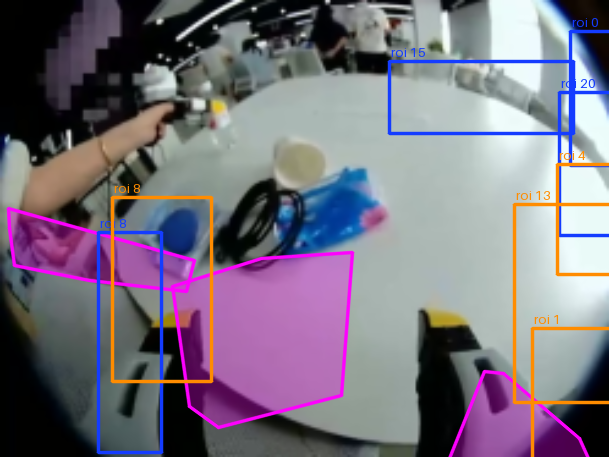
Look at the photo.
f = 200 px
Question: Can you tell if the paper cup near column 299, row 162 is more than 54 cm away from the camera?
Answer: no

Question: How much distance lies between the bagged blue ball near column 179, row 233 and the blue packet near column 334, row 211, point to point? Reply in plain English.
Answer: The estimated distance from the blue packet near column 334, row 211 to the bagged blue ball near column 179, row 233 is 23.0 cm.

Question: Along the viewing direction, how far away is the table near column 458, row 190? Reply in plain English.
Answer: The camera's distance to the table near column 458, row 190 comes out to 23.0 cm.

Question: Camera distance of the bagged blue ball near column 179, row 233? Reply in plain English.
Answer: The range from the camera to the bagged blue ball near column 179, row 233 is 26.1 cm.

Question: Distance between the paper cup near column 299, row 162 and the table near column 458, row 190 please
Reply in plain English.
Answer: The vector from the paper cup near column 299, row 162 to the table near column 458, row 190 has a length of 23.3 cm.

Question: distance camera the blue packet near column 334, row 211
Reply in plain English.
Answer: The range from the camera to the blue packet near column 334, row 211 is 22.3 cm.

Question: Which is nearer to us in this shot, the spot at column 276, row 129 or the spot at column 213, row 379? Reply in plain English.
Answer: The spot at column 276, row 129 and the spot at column 213, row 379 differ in depth, and the closer of them is the spot at column 213, row 379.

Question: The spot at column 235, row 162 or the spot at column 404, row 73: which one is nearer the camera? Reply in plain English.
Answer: The spot at column 235, row 162 and the spot at column 404, row 73 differ in depth, and the closer of them is the spot at column 235, row 162.

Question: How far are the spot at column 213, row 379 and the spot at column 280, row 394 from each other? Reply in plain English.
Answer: As the crow flies, the spot at column 213, row 379 to the spot at column 280, row 394 is 7.0 cm.

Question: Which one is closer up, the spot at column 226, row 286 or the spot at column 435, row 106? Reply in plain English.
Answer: Looking at the spot at column 226, row 286 and the spot at column 435, row 106, the camera sits closer to the spot at column 226, row 286.

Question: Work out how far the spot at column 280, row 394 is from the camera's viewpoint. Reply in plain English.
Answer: The estimated depth of the spot at column 280, row 394 from the camera is 12.8 cm.

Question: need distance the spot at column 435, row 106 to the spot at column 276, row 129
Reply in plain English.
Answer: The straight-line distance between the spot at column 435, row 106 and the spot at column 276, row 129 is 47.1 cm.

